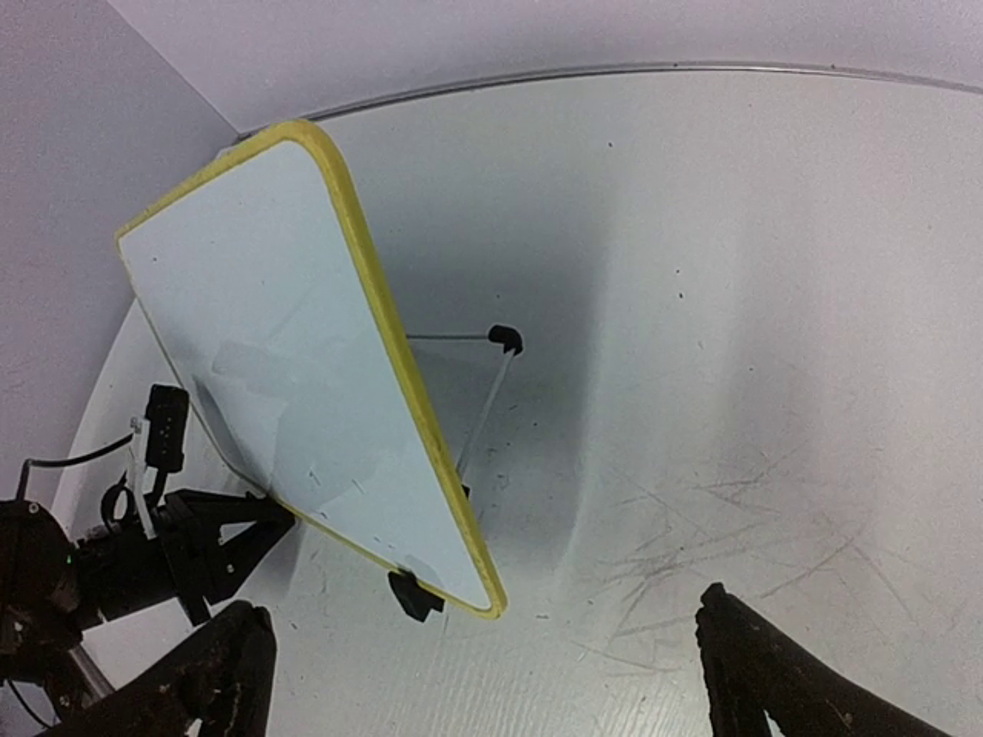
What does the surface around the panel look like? It is a plain whitish-grey surface with dark scuffs and scratches.
Are my fingertips within 30 centimetres of the board @ (291, 386)? Return a boolean. True
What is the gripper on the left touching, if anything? The edge of the white panel
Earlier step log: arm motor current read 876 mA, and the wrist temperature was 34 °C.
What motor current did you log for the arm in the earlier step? 876 mA
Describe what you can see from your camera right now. A white panel with rounded corners and a yellow edge is tilted up at an angle, with a thin metal rod and a black joint behind it. A black robotic gripper reaches in from the left to the panel's lower edge, and other dark parts show at the bottom of the view. The background is a plain pale surface with scuff marks on the right.
